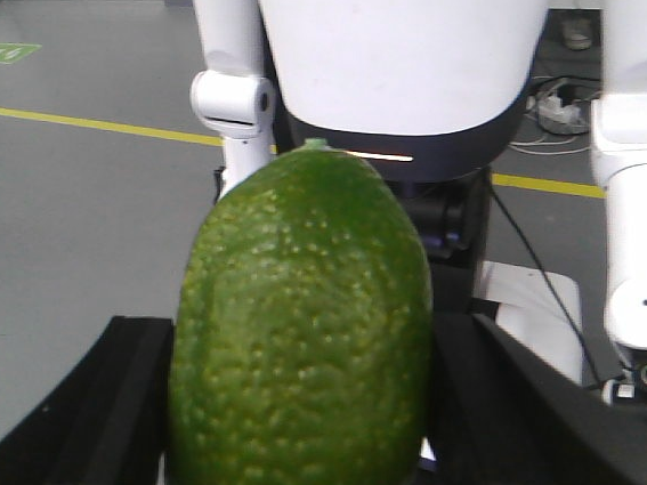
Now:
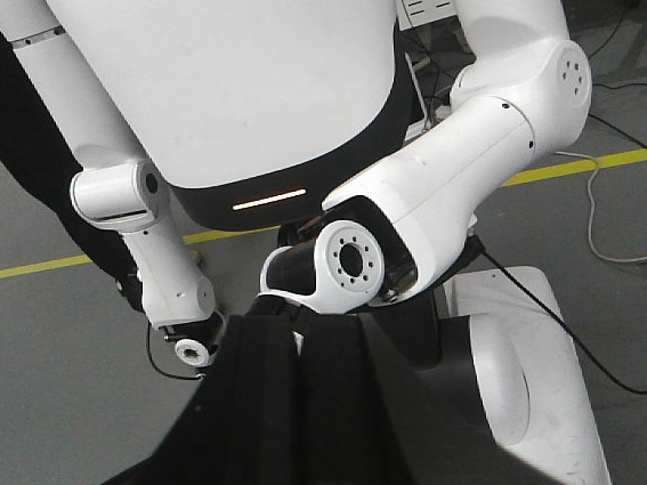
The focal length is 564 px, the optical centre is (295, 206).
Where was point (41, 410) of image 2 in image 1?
[80, 254]
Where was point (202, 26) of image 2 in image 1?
out of view
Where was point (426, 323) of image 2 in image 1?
[458, 298]
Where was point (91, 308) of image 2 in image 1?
[143, 179]
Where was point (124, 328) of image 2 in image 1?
[169, 206]
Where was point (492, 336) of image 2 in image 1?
[515, 328]
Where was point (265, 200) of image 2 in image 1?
[372, 155]
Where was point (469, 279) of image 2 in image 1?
[506, 270]
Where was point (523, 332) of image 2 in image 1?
[540, 333]
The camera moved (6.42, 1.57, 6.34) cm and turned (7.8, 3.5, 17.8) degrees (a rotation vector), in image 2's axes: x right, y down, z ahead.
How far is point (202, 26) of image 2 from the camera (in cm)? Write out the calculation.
Match in image 1: out of view, so can't triangulate
Depth ≈ 44.2 cm
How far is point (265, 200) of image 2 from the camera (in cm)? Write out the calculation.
Match in image 1: (372, 155)
Lens distortion: small
With the camera's turn undone = (372, 155) rotated by (-7.8, -3.5, -17.8) degrees = (330, 215)
Parallax in x = 330 − 265 = 65 px
Pixels from centre = 330 − 295 = 35 px
Depth = (focal length × move right − pixels from centre × move ahead) / parallax = (564 × 6.42 − 35 × 6.34) / 65 = (3620.88 − 221.9) / 65 = 3398.98 / 65 = 52.3 cm
